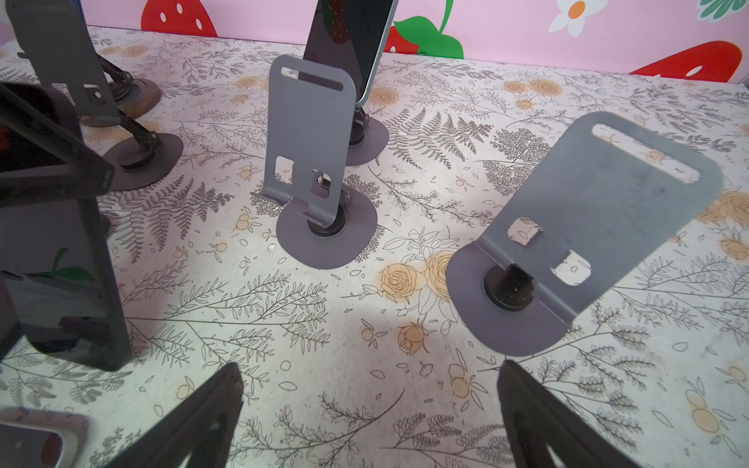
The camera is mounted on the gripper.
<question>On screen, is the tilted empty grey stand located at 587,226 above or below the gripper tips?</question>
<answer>The tilted empty grey stand located at 587,226 appears above the gripper tips in the 2D image.</answer>
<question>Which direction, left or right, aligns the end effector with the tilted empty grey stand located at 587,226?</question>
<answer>My answer: right.</answer>
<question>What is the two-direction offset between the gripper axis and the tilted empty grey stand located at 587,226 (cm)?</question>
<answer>You'd move 10.7cm to the right and 3.0cm up.</answer>
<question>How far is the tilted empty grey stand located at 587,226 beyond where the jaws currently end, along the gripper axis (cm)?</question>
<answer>Estimated 5.1cm.</answer>
